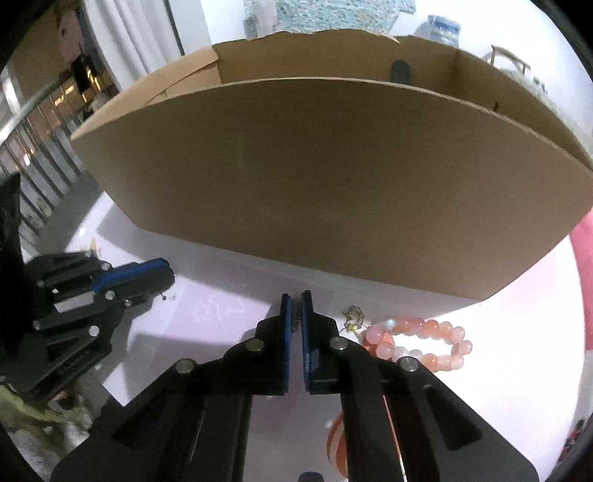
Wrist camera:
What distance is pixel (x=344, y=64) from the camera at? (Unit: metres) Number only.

0.186

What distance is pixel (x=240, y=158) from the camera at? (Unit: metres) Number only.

0.071

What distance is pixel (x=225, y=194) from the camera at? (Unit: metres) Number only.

0.093

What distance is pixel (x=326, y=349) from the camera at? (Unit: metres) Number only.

0.076

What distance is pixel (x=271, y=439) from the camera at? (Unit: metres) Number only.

0.087

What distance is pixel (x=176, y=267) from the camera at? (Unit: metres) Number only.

0.151

